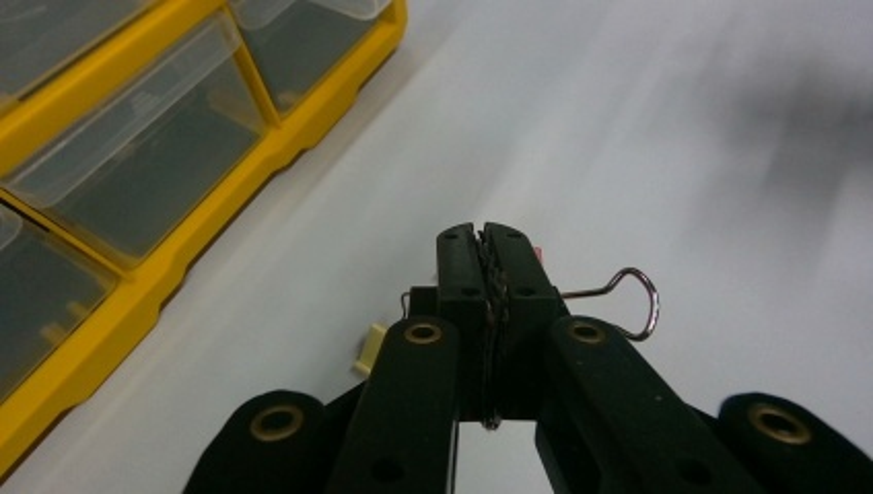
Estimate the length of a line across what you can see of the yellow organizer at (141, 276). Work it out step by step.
True size ≈ 10.8 cm
Edges: (38, 91), (206, 243)
Size in pixels = √((206 - 38)² + (243 - 91)²) = 227 px
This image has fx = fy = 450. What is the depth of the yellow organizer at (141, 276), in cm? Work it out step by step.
Depth = focal length · true size / size in pixels = 450 · 10.8 / 227 = 21.4 cm
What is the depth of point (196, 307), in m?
0.249
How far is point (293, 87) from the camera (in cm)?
27.7
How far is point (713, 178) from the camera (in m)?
0.287
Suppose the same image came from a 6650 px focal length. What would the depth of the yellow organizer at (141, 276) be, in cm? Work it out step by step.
Depth = focal length · true size / size in pixels = 6650 · 10.8 / 227 = 316.4 cm
